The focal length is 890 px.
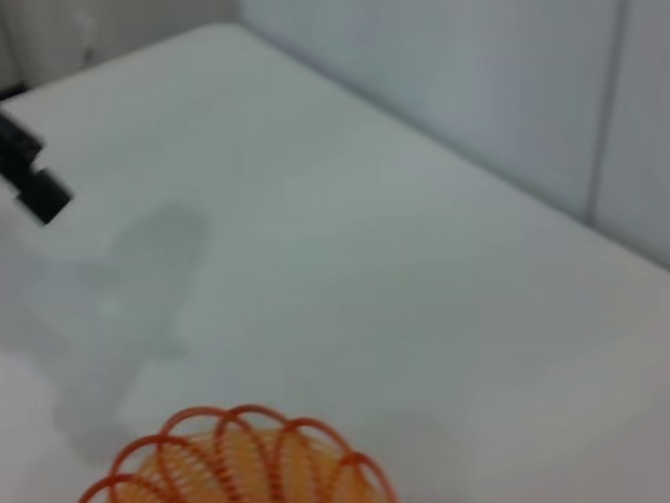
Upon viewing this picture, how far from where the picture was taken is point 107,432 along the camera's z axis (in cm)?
45.9

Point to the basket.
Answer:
[301, 502]

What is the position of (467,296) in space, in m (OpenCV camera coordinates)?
(0.077, 0.026, 0.526)

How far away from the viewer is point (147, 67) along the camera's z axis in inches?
30.92

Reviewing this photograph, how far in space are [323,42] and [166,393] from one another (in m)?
0.353

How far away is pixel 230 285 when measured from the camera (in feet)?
1.793

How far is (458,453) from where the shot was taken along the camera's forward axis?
1.430ft

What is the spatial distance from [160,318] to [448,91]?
0.827ft

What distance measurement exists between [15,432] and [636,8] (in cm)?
38.6

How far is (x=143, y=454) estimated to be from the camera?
1.459ft

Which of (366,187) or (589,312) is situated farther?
(366,187)

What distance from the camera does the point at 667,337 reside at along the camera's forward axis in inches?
19.28

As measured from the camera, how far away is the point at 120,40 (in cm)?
145.4

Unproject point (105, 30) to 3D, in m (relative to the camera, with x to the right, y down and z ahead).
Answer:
(-0.377, -0.363, 1.483)

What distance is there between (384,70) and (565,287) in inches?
9.12

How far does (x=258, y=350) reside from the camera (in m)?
0.500

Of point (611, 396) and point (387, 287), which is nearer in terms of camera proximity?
point (611, 396)

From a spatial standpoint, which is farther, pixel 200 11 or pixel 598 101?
pixel 200 11
